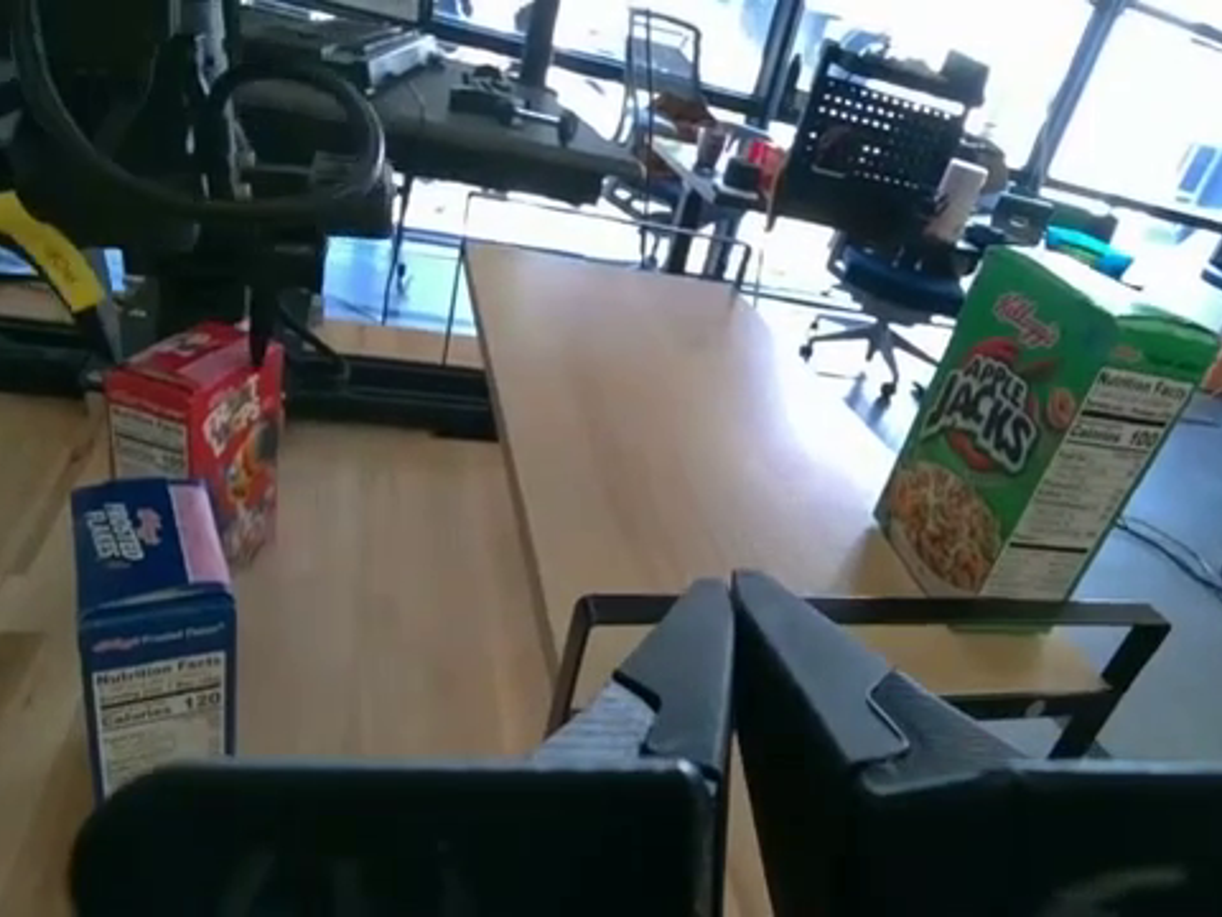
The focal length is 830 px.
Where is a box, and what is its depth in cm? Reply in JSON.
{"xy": [1067, 373], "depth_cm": 25.2}
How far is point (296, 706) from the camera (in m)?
0.376
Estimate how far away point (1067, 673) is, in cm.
28.8
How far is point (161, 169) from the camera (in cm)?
30.7
